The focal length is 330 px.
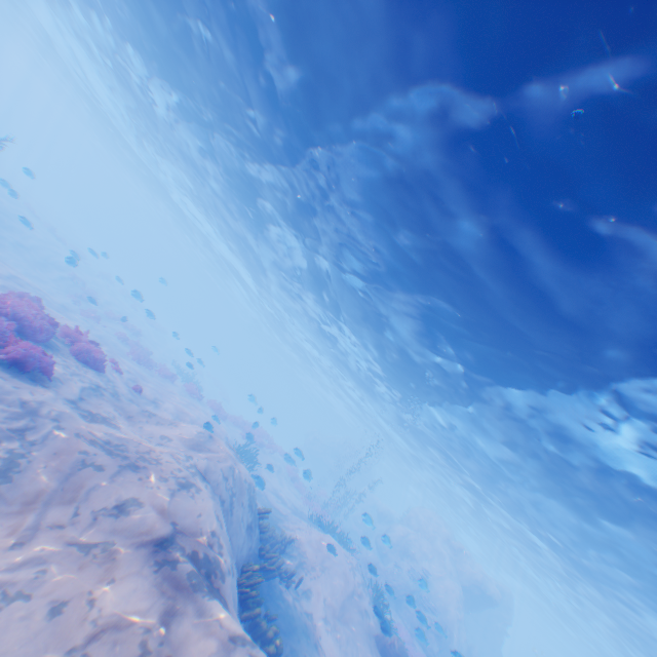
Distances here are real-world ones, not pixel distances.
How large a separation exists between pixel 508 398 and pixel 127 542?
46.7ft

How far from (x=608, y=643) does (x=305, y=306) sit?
4090 centimetres

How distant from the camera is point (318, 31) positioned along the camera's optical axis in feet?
28.9

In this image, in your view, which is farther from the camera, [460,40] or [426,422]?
[426,422]

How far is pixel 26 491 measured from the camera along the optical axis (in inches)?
204

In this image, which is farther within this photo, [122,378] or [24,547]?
[122,378]

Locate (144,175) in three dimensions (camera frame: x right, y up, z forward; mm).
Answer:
(-25488, 21228, 45438)

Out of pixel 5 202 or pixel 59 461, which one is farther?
pixel 5 202

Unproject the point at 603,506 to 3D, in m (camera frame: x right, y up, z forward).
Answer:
(12.06, -7.82, 14.42)

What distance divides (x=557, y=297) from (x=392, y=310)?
8.43m

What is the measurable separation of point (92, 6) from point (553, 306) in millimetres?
28655

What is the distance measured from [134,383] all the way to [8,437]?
9.15 meters

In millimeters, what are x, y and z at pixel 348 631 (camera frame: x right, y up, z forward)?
(764, -11579, 12539)

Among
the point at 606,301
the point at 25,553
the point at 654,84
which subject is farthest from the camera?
the point at 606,301

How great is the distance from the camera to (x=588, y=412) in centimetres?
1102

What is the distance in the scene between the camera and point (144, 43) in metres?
17.3

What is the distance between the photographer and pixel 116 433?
7902 millimetres

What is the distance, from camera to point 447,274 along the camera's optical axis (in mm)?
11656

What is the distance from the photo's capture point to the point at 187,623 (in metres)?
4.05

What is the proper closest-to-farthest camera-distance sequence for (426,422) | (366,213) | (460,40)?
(460,40) < (366,213) < (426,422)

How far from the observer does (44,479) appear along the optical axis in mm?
5453

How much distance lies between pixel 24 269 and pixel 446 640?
39.5m

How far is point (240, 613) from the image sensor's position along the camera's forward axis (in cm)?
821
